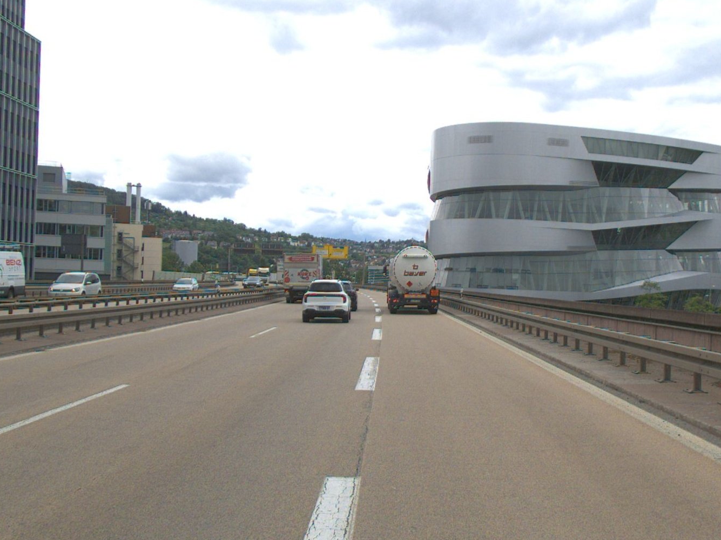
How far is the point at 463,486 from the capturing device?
669 cm

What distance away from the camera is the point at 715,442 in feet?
28.2

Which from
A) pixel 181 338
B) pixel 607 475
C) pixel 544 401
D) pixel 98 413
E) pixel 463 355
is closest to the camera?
pixel 607 475

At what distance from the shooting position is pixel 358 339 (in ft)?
78.9

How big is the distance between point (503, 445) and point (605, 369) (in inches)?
292

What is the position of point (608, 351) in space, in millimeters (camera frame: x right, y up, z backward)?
(5054, -1593, -17626)

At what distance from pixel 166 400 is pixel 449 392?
13.1 feet

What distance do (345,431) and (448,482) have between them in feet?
7.94

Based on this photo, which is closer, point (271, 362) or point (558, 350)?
point (271, 362)

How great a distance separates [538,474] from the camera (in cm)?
715

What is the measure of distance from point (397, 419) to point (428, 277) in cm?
3426

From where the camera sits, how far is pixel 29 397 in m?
11.8

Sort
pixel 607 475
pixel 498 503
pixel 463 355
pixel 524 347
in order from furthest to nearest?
pixel 524 347
pixel 463 355
pixel 607 475
pixel 498 503

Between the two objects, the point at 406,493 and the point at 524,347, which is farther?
the point at 524,347

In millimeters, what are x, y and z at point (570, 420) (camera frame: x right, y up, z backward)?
(2422, -1661, -9990)

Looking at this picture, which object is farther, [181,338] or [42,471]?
[181,338]

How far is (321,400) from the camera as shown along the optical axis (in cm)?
1168

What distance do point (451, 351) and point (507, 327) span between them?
33.3 feet

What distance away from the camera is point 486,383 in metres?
13.7

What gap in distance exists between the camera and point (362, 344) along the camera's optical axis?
71.6 ft

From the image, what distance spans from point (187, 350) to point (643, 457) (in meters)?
13.4

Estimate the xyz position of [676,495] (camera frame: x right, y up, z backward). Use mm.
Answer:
(2354, -1601, -6402)

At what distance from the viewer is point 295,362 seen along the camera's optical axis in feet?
56.1
